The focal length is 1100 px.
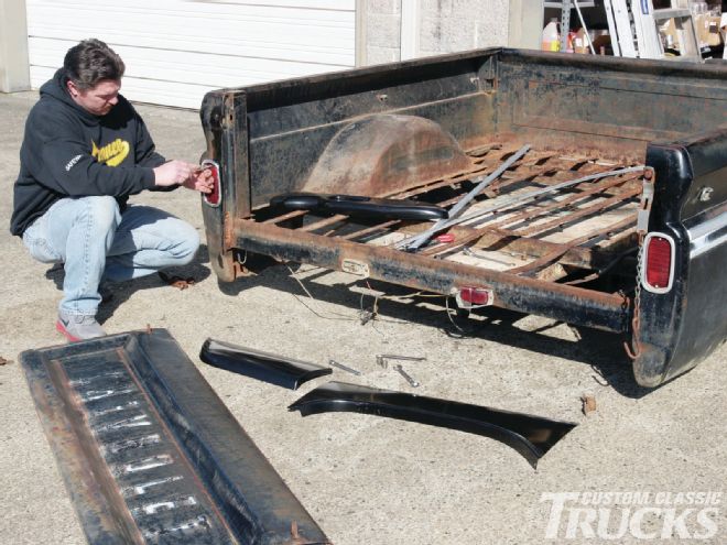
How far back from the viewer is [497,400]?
4508mm

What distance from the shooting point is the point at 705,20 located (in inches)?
414

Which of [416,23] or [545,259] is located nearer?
[545,259]

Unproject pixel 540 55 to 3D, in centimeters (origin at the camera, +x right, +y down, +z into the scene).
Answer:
(106, -130, 656)

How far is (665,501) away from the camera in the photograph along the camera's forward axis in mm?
3729

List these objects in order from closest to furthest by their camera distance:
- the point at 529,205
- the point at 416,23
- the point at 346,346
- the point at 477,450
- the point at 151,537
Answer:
the point at 151,537
the point at 477,450
the point at 346,346
the point at 529,205
the point at 416,23

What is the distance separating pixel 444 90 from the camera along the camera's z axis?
642 cm

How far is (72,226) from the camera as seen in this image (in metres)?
5.05

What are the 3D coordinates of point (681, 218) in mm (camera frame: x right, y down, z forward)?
(1134, -193, 3908)

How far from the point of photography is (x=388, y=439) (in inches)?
165

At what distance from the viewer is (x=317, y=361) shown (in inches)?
194

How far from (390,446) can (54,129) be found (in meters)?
2.18

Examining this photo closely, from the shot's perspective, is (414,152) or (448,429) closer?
(448,429)

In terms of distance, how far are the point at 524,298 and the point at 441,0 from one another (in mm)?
5365

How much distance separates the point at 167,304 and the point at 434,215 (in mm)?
1520

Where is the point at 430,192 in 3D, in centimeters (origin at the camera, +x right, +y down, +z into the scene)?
(36, -44, 595)

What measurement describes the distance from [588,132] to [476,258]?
5.17 feet

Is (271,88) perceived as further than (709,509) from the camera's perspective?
Yes

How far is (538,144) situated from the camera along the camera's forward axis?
21.9 feet

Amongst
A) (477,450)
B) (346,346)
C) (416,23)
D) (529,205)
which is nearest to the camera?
(477,450)

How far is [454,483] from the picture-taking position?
386 centimetres

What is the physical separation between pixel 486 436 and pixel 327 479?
2.20ft

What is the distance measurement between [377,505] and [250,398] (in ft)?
3.35
